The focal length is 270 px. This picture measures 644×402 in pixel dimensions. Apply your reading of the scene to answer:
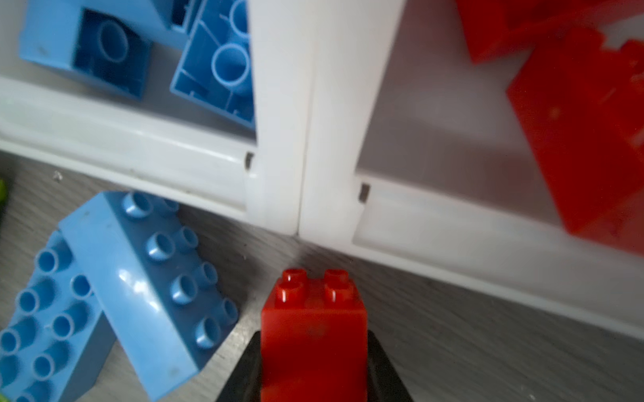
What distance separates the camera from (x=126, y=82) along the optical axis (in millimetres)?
103

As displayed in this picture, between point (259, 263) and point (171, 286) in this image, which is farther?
point (259, 263)

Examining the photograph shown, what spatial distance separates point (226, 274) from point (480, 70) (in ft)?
0.418

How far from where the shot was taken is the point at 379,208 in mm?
66

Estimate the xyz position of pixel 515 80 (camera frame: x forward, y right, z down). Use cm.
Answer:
(9.5, 6.8, -4.0)

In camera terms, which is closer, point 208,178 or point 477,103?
point 208,178

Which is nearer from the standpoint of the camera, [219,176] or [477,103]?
[219,176]

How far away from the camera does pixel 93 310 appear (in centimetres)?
9.9

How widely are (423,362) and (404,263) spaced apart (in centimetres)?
5.9

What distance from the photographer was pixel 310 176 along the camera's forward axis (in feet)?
0.197

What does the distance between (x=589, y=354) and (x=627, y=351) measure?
0.52 inches

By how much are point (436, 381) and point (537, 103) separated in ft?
0.335

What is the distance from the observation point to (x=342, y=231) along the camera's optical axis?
0.238 ft

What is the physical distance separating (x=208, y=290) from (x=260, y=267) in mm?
21

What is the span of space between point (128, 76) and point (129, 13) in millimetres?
32

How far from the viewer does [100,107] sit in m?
0.071

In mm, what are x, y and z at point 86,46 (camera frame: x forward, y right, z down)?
(86, -80, -49)

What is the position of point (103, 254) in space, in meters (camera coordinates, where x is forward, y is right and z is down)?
(0.086, -0.072, 0.016)

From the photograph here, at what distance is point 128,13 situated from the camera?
78mm

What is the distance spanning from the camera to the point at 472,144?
0.335 ft

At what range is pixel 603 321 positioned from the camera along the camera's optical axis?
0.245ft
